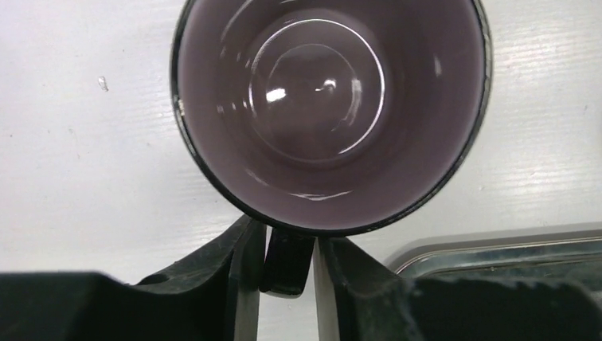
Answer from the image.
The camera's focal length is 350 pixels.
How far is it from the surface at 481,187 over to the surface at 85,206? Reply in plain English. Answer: In the real scene, the surface at 481,187 and the surface at 85,206 are separated by 0.22 metres, point to point.
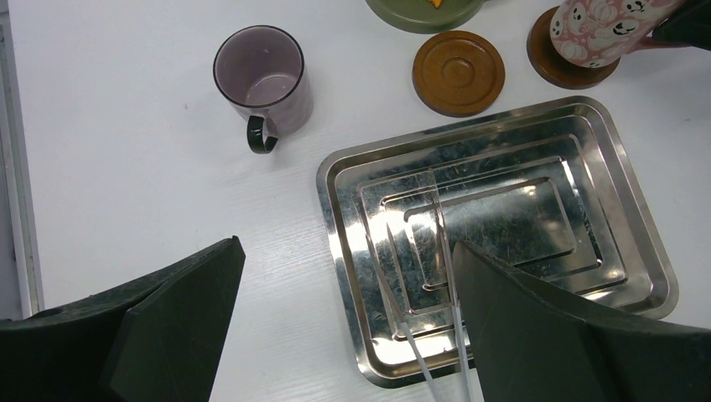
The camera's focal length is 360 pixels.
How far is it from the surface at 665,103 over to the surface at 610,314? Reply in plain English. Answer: In the real scene, the surface at 665,103 and the surface at 610,314 are separated by 0.49 metres, point to point.
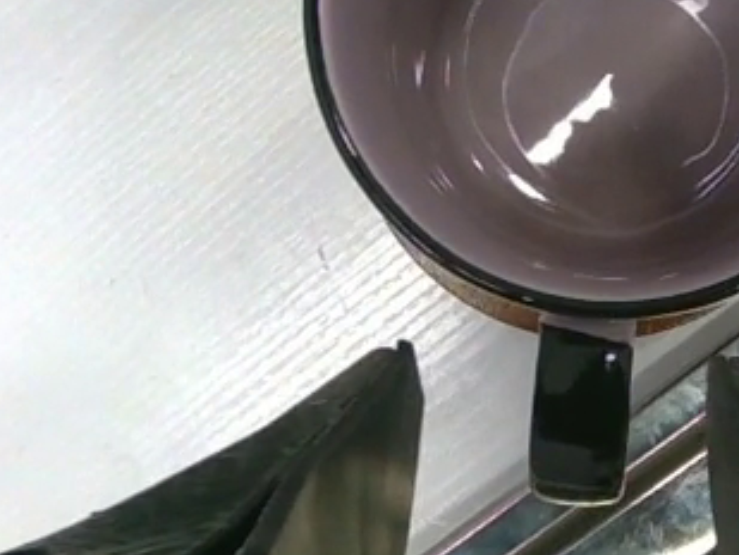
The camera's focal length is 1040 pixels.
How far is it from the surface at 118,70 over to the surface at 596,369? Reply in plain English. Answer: In the real scene, the surface at 118,70 and the surface at 596,369 are separated by 0.15 metres, point to point.
